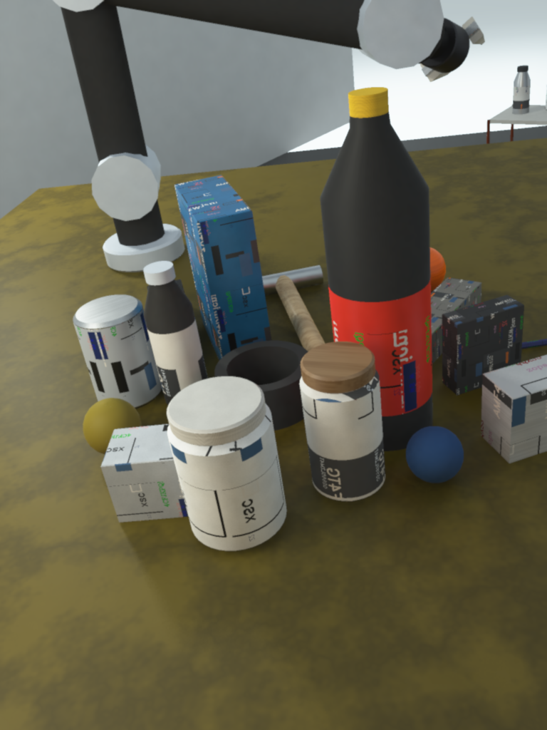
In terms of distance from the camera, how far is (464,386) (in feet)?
2.322

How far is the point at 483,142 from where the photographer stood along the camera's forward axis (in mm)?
4664

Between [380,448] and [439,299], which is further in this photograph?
[439,299]

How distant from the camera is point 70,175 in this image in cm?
373.6

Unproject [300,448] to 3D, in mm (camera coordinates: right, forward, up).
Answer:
(26, 672, -80)

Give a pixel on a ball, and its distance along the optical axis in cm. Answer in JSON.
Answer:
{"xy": [108, 420], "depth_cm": 66.7}

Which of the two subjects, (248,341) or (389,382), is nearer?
(389,382)

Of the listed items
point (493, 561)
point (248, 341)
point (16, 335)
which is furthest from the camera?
point (16, 335)

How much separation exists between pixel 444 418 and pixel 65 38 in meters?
3.535

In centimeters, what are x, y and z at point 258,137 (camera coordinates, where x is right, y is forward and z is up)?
(-10.6, 483.9, 157.8)

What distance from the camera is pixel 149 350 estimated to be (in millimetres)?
757

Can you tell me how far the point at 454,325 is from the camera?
67.4 centimetres

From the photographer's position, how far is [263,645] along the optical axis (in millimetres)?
487

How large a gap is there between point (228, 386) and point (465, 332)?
25.9cm

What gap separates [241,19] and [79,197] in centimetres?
73.9

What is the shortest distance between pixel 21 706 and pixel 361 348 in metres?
0.356

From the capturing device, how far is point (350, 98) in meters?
0.525

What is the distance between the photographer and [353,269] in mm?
564
